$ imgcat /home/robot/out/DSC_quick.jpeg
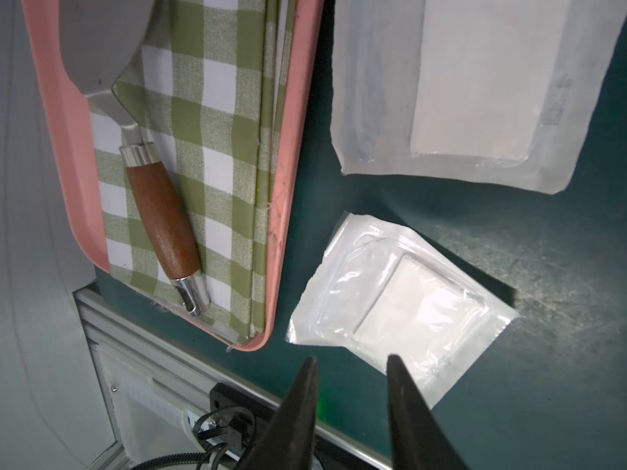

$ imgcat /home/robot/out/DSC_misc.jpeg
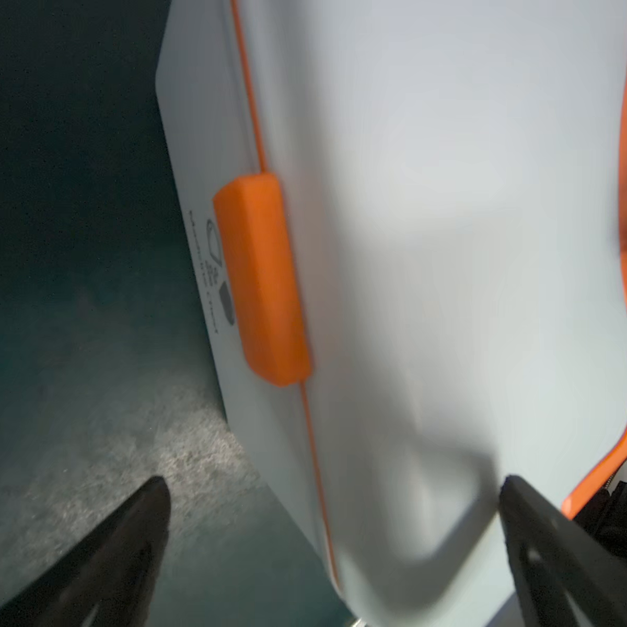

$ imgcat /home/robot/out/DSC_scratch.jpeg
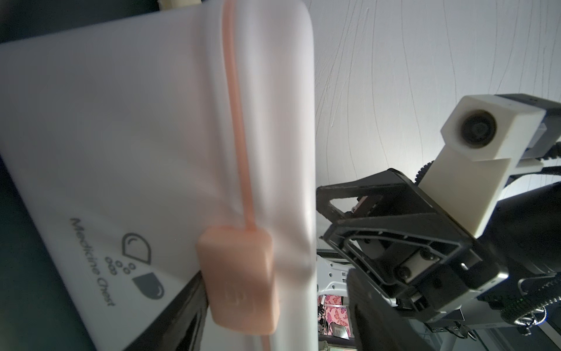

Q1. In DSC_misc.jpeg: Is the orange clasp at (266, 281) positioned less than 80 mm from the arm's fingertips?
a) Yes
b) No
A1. a

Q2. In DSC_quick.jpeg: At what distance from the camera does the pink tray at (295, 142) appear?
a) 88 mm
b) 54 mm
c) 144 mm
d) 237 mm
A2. c

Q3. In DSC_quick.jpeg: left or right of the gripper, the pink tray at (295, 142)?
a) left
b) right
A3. a

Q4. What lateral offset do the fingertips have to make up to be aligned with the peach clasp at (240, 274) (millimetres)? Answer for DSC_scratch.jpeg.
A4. 15 mm to the left

